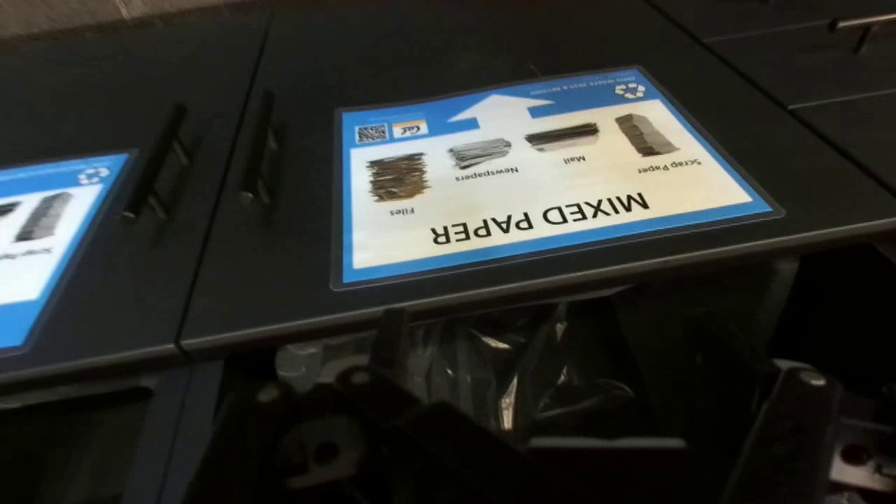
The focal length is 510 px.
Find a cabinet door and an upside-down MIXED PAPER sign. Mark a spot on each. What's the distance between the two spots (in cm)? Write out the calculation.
Cabinet door: pixel (491, 77), depth ≈ 50.1 cm
Upside-down MIXED PAPER sign: pixel (545, 188), depth ≈ 36.9 cm
Gap across the image ≈ 12.9 cm
Depth gap = 50.1 − 36.9 = 13.2 cm
Total distance = √(gap across the image² + depth gap²) = √(12.9² + 13.2²) = 18.5 cm
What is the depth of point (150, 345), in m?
0.30
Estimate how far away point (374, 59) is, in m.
0.56
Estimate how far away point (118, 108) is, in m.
0.53
